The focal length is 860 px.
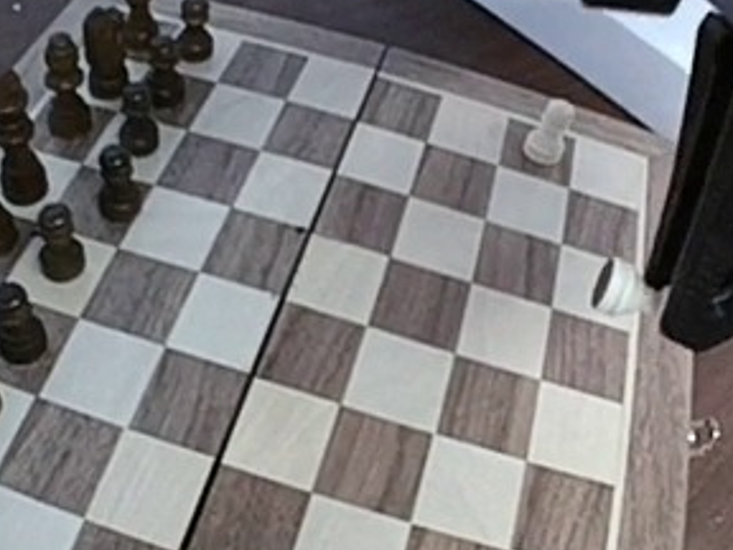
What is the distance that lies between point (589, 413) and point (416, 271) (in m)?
0.076

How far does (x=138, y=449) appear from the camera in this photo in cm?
23.9

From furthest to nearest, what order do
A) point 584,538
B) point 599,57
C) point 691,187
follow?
1. point 599,57
2. point 584,538
3. point 691,187

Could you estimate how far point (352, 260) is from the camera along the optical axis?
0.293 m

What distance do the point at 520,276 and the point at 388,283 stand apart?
0.049m

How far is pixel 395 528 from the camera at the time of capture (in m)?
0.237

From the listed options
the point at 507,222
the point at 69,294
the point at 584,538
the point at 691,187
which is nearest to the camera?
the point at 691,187

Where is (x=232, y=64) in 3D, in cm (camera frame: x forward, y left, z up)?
(34.6, 5.5, 8.7)

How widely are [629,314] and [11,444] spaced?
21.2 centimetres

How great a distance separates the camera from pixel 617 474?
10.17 inches

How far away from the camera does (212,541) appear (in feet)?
0.742

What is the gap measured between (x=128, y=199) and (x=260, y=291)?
56mm

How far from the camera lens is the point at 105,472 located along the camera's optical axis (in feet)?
0.763

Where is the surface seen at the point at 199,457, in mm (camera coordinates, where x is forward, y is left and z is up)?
(241, 48, -53)

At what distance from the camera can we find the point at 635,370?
11.19 inches

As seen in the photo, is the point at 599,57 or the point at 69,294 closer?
the point at 69,294

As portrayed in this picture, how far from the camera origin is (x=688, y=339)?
20.9 centimetres

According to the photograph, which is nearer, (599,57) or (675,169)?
(675,169)

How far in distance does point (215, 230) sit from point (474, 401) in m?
0.105

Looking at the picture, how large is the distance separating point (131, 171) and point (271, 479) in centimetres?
11.2

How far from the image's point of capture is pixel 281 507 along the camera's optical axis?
23.5cm

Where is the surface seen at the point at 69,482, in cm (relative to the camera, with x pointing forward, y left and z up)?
(22.9, 8.4, -5.9)
